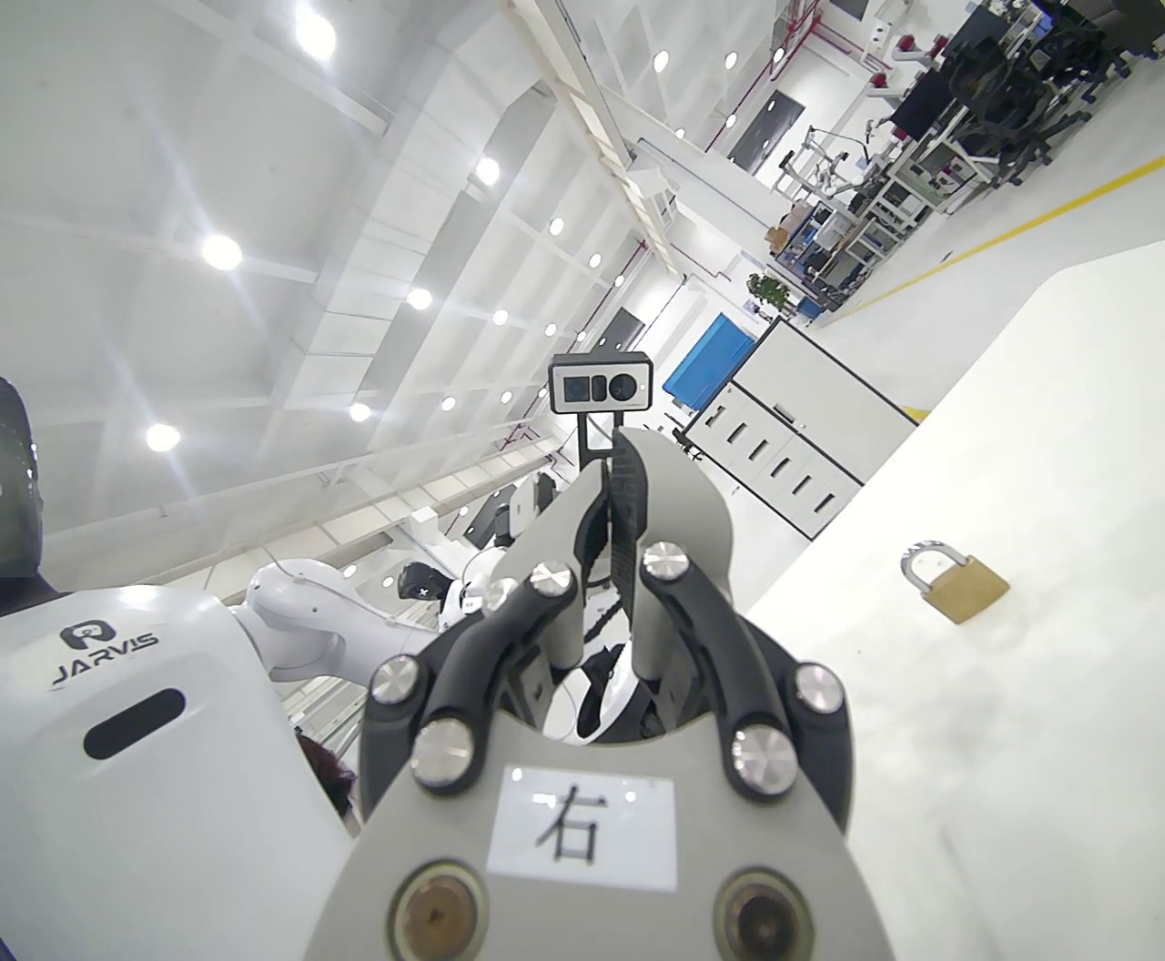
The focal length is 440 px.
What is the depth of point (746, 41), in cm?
474.3
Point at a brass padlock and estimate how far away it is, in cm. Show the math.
Location: (965, 589)
Edges: (931, 604), (967, 556)
Size in pixels = √((967 - 931)² + (604 - 556)²) = 60 px
Physical size ≈ 4.0 cm
Distance = focal length · physical size / size in pixels = 440 · 4.0 / 60 = 29.3 cm
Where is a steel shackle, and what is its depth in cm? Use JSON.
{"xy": [912, 551], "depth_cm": 29.5}
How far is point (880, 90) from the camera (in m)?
4.087
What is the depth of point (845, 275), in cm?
517.1
